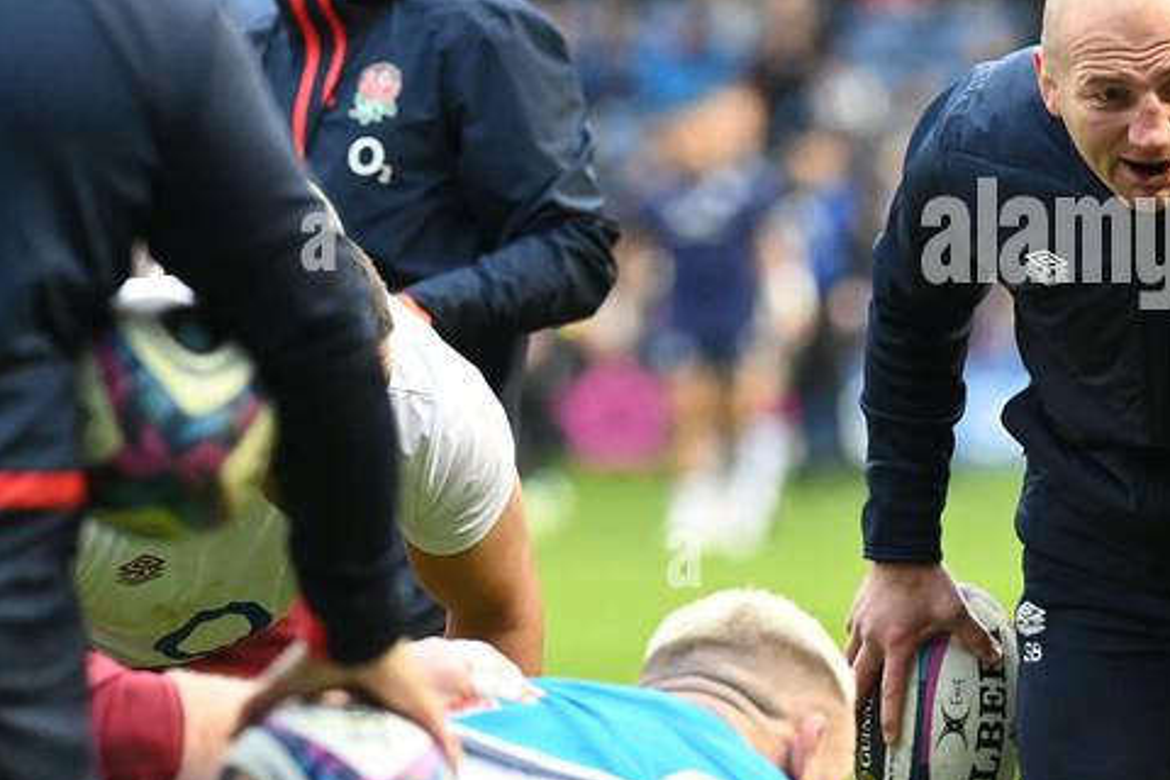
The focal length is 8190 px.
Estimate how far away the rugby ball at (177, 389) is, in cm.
866.4
